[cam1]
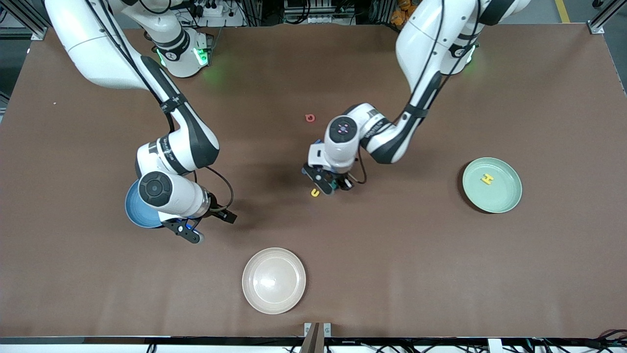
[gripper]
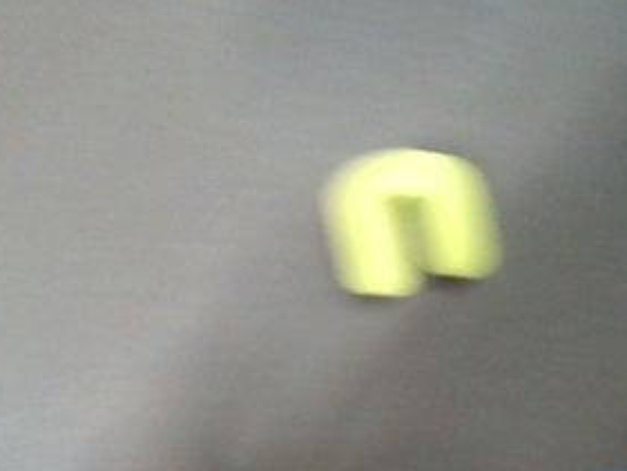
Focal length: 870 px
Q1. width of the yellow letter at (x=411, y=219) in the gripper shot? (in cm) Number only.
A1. 3.2

